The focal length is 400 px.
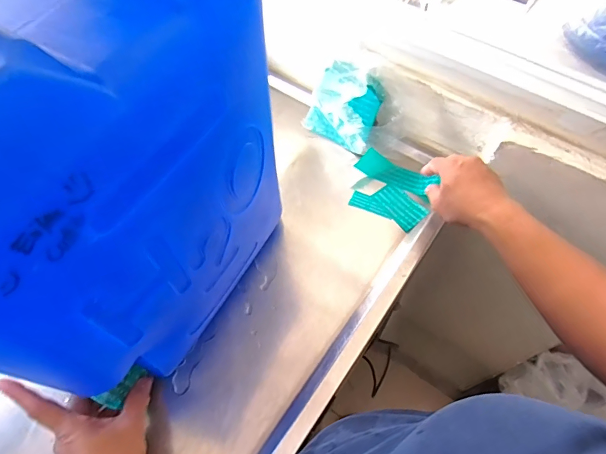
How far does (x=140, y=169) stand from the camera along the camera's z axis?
0.256 m

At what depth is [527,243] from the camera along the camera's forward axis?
1.299 feet

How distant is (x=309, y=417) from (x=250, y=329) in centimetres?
12.8

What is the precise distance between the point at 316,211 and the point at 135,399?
33.0 cm

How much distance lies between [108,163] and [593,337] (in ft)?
1.379

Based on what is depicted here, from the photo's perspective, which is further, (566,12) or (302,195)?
(566,12)

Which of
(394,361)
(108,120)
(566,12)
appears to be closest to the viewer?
(108,120)

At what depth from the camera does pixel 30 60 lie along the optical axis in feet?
0.655

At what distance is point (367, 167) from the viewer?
2.016 feet

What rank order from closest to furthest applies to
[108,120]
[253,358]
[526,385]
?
[108,120] < [253,358] < [526,385]

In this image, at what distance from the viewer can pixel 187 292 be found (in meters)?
0.369

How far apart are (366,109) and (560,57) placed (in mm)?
423

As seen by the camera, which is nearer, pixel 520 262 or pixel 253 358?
pixel 520 262

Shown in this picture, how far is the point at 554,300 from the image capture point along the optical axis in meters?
0.378

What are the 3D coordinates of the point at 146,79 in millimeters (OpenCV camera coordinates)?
(-91, -86, 238)

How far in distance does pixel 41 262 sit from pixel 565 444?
285 millimetres

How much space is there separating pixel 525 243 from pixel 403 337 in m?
0.906

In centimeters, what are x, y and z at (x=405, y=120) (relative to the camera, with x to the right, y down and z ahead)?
(16.2, -16.8, 62.0)

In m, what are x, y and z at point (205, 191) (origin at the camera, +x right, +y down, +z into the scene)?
(-0.077, -0.028, 0.323)

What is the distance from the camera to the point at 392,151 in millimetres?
638

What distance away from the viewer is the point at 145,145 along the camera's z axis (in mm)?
253

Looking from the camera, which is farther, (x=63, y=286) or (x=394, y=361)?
(x=394, y=361)

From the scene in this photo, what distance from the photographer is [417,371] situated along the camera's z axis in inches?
53.03
